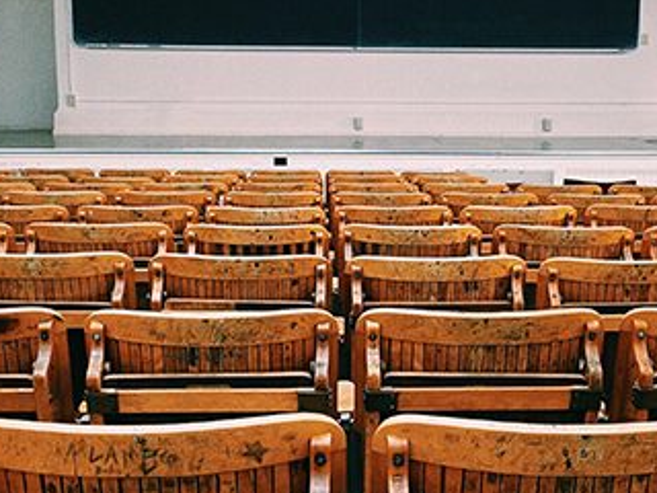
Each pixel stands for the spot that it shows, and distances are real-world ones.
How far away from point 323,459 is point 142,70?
9706mm

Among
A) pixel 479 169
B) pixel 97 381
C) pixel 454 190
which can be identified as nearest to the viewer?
pixel 97 381

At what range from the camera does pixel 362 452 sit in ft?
8.02

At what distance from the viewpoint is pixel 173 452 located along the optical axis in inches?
56.3

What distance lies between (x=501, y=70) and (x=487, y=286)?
8152 millimetres

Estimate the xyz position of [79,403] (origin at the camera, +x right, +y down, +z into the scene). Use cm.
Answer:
(-70, 44, 281)

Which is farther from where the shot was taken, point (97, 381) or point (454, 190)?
point (454, 190)

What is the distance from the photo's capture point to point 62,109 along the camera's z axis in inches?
422

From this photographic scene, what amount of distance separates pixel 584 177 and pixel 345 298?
20.5 ft

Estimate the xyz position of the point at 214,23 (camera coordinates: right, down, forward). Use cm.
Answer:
(-121, -239, 1067)

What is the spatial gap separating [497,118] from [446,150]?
1.80 m

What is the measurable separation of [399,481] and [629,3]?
33.0 feet

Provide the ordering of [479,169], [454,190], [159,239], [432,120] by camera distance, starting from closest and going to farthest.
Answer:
[159,239], [454,190], [479,169], [432,120]

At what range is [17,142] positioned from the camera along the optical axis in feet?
32.4

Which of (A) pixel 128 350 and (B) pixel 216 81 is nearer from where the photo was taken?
(A) pixel 128 350

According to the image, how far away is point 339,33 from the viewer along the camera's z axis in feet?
35.0

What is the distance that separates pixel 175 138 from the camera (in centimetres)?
1058

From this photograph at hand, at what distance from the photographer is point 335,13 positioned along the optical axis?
10616 mm

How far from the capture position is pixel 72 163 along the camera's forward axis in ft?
29.9

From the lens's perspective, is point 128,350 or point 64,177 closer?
point 128,350

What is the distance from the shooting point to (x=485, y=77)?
1074 centimetres

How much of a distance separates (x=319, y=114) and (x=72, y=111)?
2.62 metres

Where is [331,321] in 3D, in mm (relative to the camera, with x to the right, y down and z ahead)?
(8, 169, 2234)
